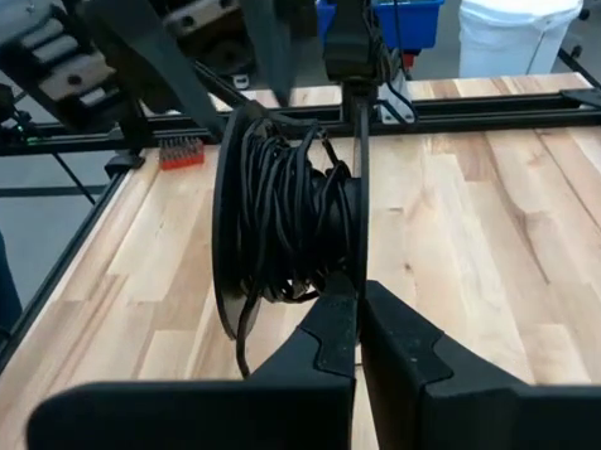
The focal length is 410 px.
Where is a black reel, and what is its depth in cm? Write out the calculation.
Position in the image: (289, 208)
Opposite edges: (212, 233), (366, 233)
Span in pixels = 366 - 212 = 154 px
Actual span: about 4.4 cm
Distance = focal length * actual span / span in pixels = 410 * 4.4 / 154 = 11.7 cm
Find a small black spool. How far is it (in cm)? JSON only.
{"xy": [231, 269], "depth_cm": 12.4}
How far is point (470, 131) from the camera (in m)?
0.62
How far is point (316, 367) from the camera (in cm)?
6.1
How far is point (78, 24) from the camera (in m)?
0.19
